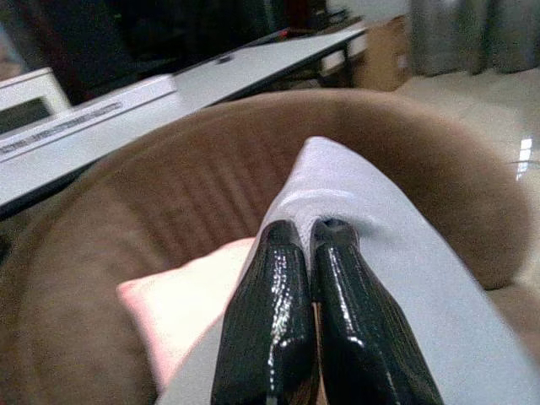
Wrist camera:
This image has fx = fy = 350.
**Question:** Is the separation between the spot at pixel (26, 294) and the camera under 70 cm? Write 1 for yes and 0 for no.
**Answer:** 1

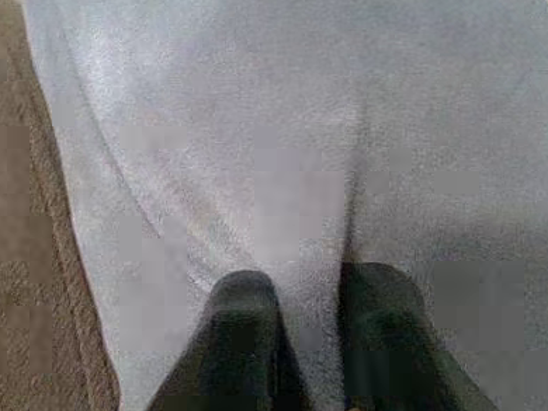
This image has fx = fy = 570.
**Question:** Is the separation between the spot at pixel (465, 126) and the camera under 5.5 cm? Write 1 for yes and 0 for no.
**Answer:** 0

